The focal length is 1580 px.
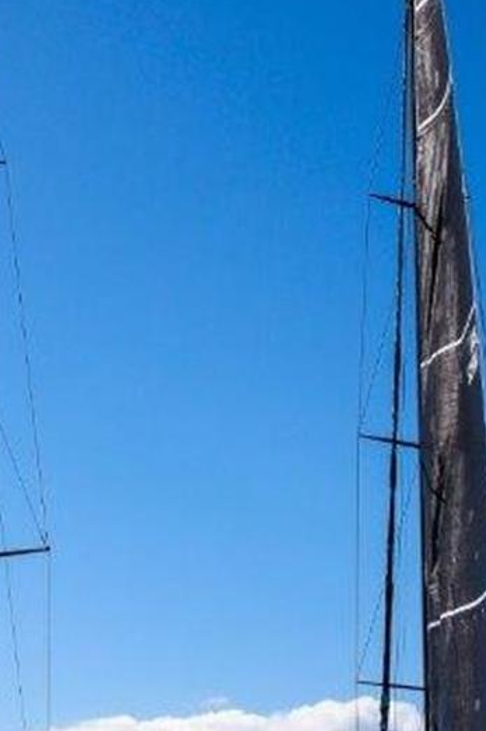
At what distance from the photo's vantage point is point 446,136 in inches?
1586

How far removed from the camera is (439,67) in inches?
1622

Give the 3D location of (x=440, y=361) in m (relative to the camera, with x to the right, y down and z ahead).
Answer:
(4.74, -0.07, 38.53)

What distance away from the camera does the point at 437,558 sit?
1449 inches

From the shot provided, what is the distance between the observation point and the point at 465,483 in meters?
36.8

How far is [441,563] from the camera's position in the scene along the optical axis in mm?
36618

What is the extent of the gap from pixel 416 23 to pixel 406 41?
0.52 m

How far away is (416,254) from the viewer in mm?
40446

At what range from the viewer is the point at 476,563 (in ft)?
118

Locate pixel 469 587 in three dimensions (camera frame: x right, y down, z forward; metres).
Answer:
(5.10, 5.01, 35.75)

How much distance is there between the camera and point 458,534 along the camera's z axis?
3649 cm

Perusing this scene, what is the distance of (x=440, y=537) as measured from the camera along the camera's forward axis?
1458 inches

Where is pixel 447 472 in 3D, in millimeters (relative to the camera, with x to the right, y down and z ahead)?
(4776, 2522, 37282)
